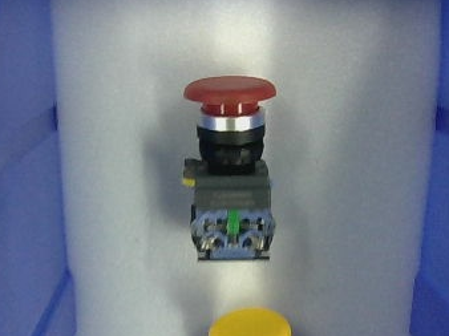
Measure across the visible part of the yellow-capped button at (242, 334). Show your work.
Physical size ≈ 3.8 cm
Endpoints: (209, 334), (290, 334)
Size in pixels = 290 - 209 = 81 px
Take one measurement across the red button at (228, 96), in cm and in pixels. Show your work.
Physical size ≈ 3.6 cm
Endpoints: (185, 96), (272, 96)
Size in pixels = 272 - 185 = 87 px
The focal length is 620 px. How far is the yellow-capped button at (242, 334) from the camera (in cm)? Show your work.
Depth = focal length × physical size / size in pixels = 620 × 3.8 / 81 = 29.1 cm
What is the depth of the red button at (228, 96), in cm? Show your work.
Depth = focal length × physical size / size in pixels = 620 × 3.6 / 87 = 25.7 cm
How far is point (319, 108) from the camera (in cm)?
28.6
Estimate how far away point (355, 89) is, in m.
0.284
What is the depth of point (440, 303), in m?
0.283
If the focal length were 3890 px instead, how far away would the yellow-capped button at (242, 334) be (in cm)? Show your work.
Depth = focal length × physical size / size in pixels = 3890 × 3.8 / 81 = 182.5 cm
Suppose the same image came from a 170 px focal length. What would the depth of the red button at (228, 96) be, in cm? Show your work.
Depth = focal length × physical size / size in pixels = 170 × 3.6 / 87 = 7.0 cm
